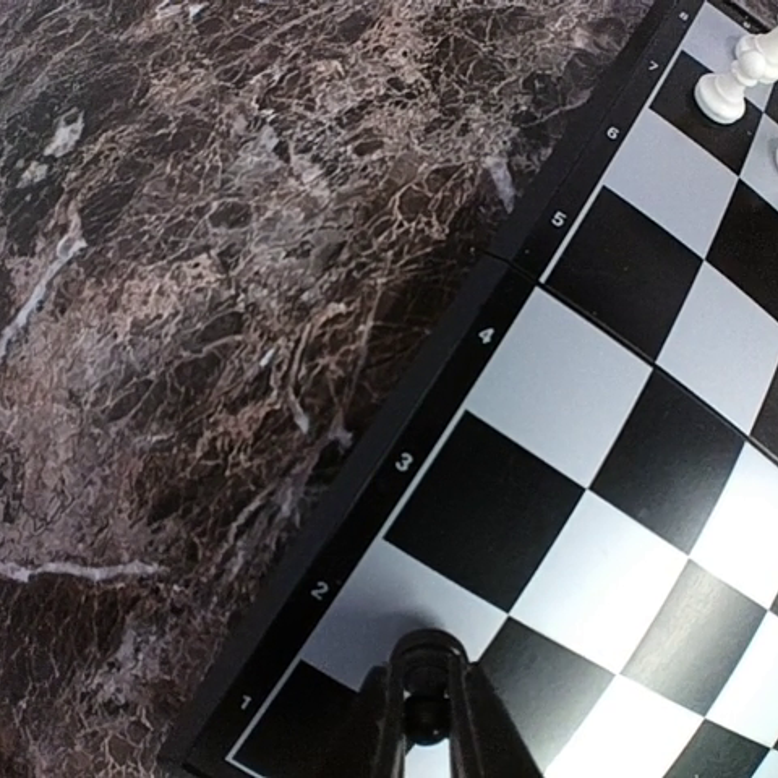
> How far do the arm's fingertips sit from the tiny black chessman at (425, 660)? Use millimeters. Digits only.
8
